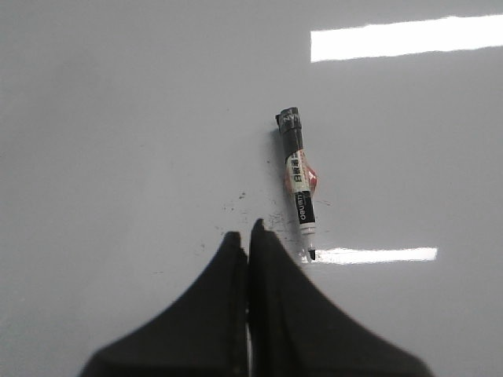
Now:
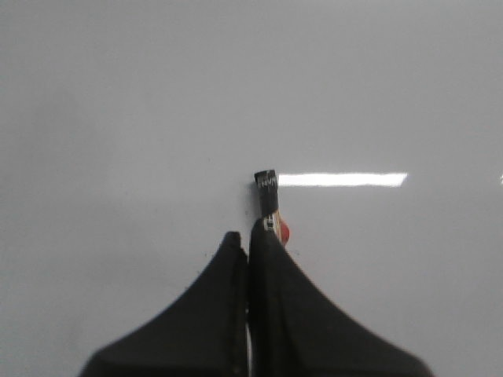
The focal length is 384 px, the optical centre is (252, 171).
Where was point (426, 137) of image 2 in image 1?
[457, 77]
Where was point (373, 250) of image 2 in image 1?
[414, 197]
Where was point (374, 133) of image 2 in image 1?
[401, 77]
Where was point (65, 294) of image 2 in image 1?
[69, 253]
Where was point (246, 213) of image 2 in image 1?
[268, 162]
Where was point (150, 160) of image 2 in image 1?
[167, 112]
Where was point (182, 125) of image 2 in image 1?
[201, 78]
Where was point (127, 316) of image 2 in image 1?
[136, 276]
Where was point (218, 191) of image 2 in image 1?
[238, 140]
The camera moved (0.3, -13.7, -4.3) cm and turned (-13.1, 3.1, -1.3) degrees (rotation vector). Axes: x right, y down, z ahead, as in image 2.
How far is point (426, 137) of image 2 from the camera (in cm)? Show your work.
In image 1: (457, 77)
Lens distortion: small
With the camera's turn undone = (457, 77) rotated by (13.1, -3.1, 1.3) degrees = (450, -14)
Disparity in y = -14 - 137 = -151 px
Pixels from centre = -14 - 171 = -185 px
Depth = (focal length · move down - pixels from centre · move ahead) / disparity = (384 · (-13.7) - (-185) · (-4.3)) / (-151) = (-5260.8 - 795.5) / (-151) = -6056.3 / (-151) = 40.1 cm
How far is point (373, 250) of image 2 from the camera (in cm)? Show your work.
In image 1: (414, 197)
Lens distortion: small
With the camera's turn undone = (414, 197) rotated by (13.1, -3.1, 1.3) degrees = (392, 112)
Disparity in y = 112 - 250 = -138 px
Pixels from centre = 112 - 171 = -59 px
Depth = (focal length · move down - pixels from centre · move ahead) / disparity = (384 · (-13.7) - (-59) · (-4.3)) / (-138) = (-5260.8 - 253.7) / (-138) = -5514.5 / (-138) = 40.0 cm
